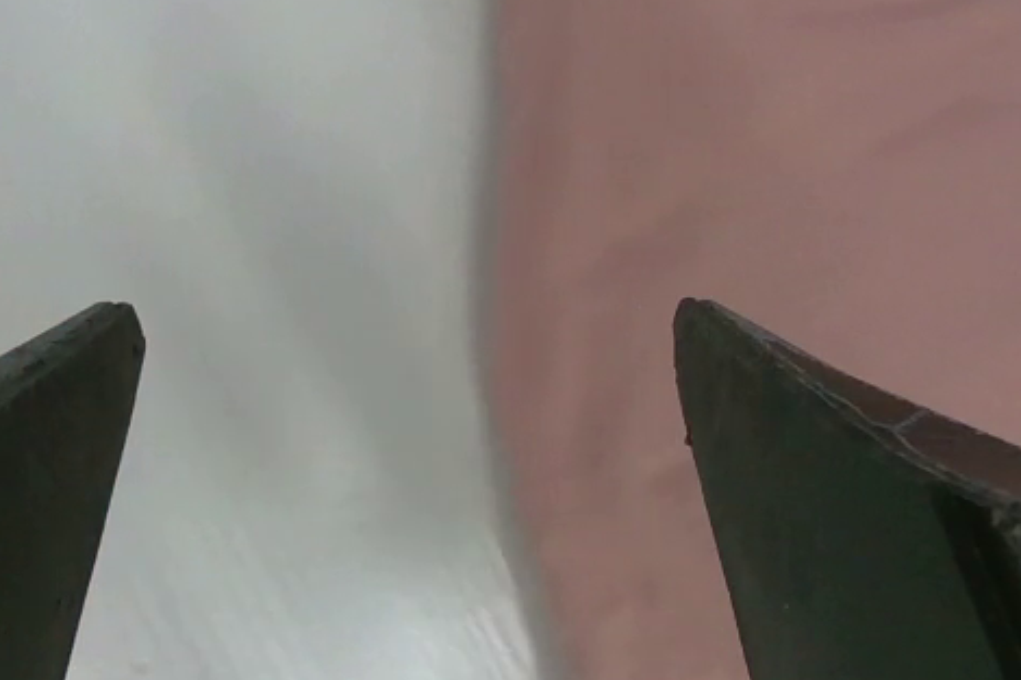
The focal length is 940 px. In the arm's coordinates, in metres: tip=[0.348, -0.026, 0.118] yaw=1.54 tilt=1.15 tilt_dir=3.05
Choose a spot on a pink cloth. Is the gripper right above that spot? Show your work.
Pink cloth: pixel (885, 122)
Going straight down, the gripper lands at: (350, 375)
Gap right in the picture ~ 0.129 m
Gap up in the picture ~ 0.061 m
Picture right, in the arm's axes = (cos(yaw), sin(yaw)) = (cos(1.54), sin(1.54)) = (0.031, 1.000)
Picture up, in the arm's axes = (-sin(yaw), cos(yaw)) = (-1.000, 0.031)
Move = gap right * picture right + gap up * picture up = 0.129 * (0.031, 1.000) + 0.061 * (-1.000, 0.031) = (-0.057, 0.131) m
Target = tip + move = (0.348, -0.026) + (-0.057, 0.131) = (0.291, 0.105) m
Distance to move = sqrt((-0.057)**2 + 0.131**2) = 0.143 m
Lined up (within 0.02 m)? 0.143 >= 0.02, so no
